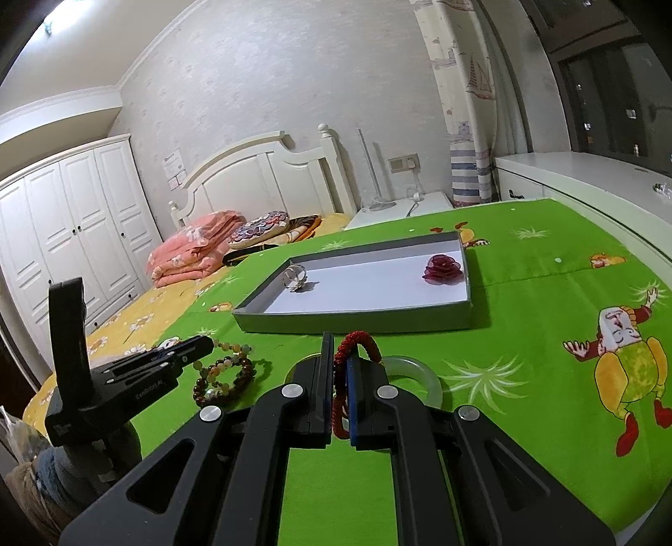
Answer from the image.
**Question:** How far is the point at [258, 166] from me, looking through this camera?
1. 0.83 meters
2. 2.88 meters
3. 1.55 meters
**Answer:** 3

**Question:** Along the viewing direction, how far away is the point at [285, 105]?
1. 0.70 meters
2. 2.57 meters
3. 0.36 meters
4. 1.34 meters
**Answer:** 4

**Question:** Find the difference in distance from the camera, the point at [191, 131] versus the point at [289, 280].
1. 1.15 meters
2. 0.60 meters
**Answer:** 1

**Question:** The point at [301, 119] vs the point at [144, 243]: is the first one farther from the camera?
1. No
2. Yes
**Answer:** 1

